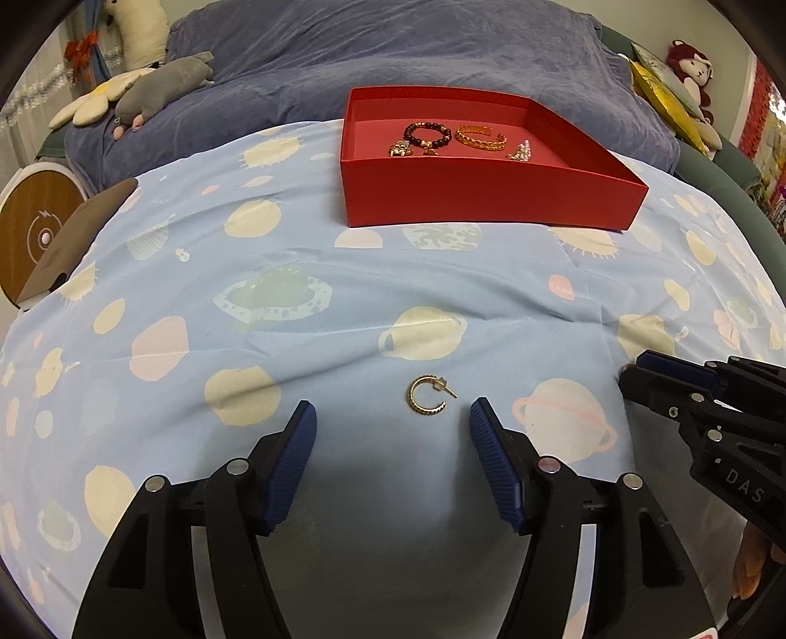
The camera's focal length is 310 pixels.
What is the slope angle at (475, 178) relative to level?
89°.
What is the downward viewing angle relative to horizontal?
55°.
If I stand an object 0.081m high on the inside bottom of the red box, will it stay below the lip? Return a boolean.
False
